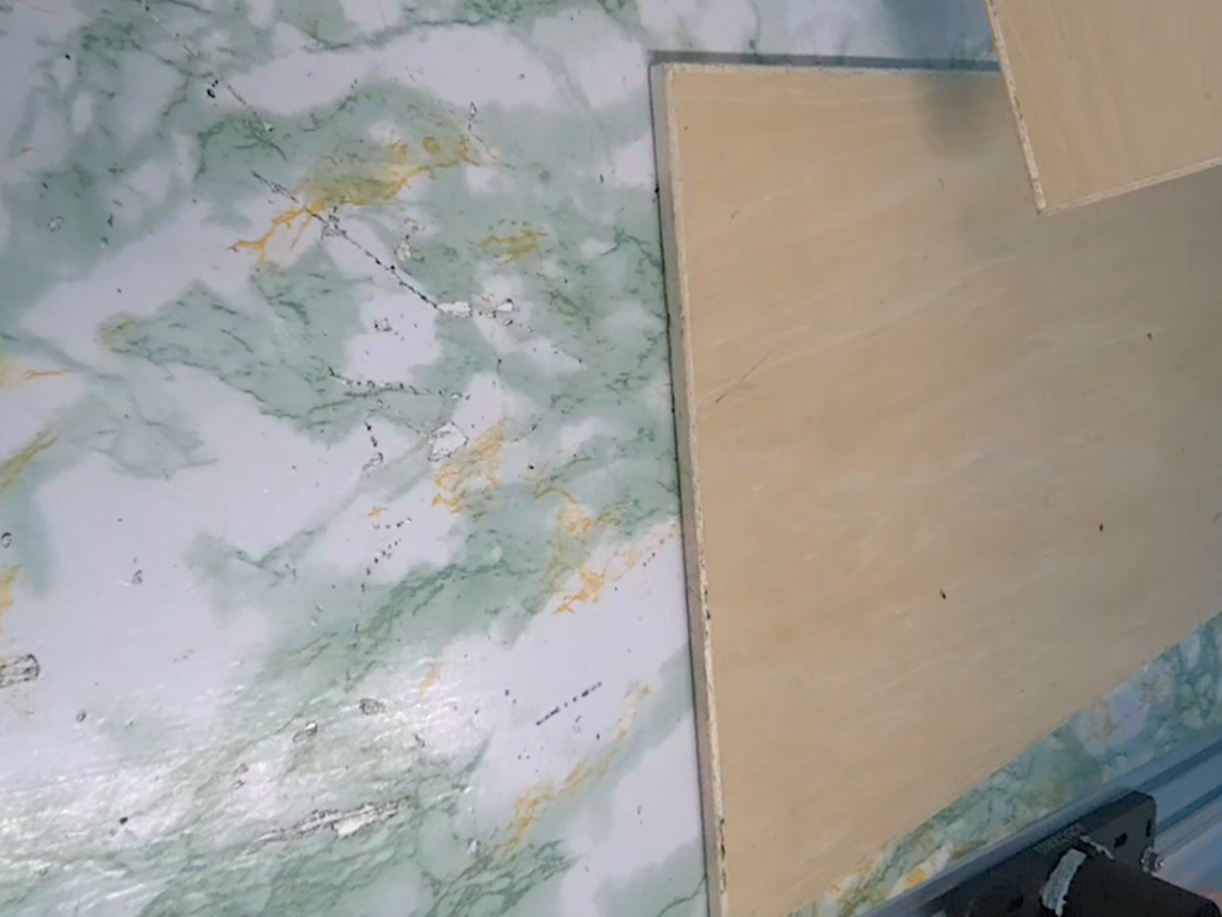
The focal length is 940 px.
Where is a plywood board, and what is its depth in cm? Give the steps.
Location: (950, 368)
Edge pixels: (938, 72), (985, 777)
Apparent size = √((985 - 938)² + (777 - 72)²) = 707 px
Real size ≈ 30.1 cm
Depth = focal length · real size / apparent size = 940 · 30.1 / 707 = 40.0 cm
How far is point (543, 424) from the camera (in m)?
0.29
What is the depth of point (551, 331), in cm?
29.1
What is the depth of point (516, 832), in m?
0.30
